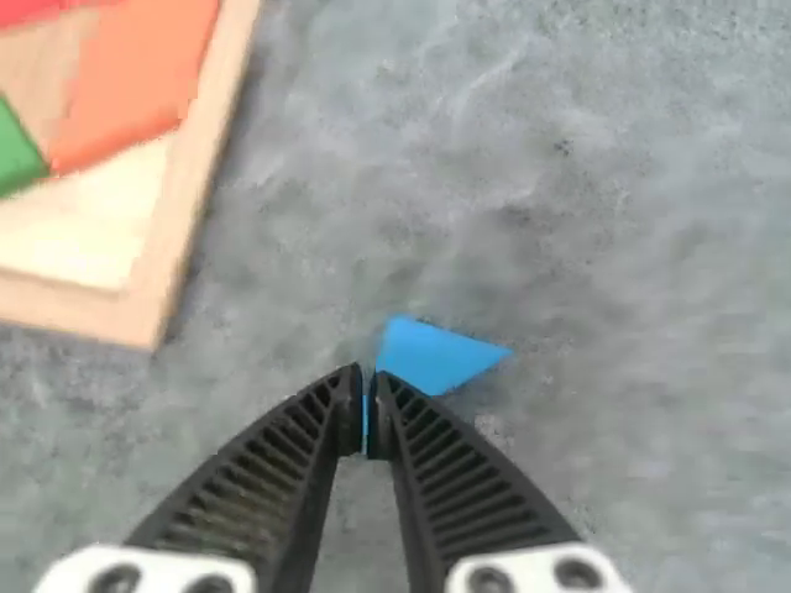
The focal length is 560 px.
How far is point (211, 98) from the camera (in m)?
0.15
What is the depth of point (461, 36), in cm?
18.2
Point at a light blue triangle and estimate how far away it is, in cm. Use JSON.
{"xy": [431, 351], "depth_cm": 14.8}
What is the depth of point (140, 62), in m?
0.14
